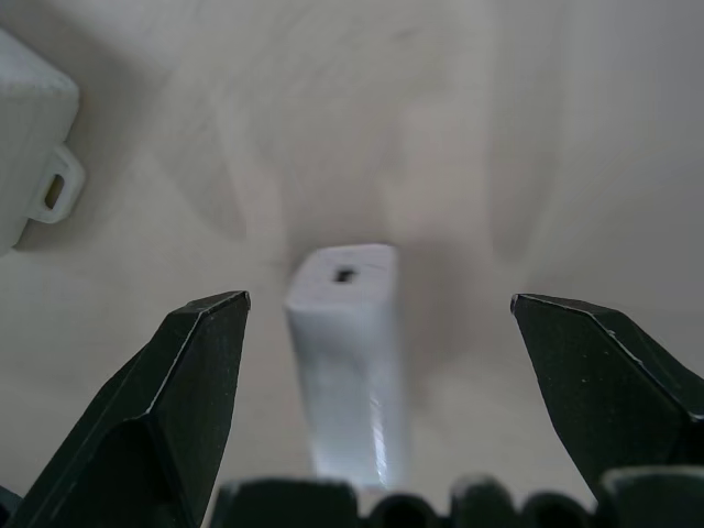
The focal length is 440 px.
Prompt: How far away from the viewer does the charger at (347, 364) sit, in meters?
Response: around 0.096m

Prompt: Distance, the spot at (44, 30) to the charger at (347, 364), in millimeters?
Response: around 110mm

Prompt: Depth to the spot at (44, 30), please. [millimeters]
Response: around 106mm

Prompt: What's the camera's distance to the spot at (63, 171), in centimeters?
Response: around 11.3cm

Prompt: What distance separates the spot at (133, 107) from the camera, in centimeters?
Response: around 11.2cm

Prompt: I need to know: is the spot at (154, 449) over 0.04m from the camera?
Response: yep

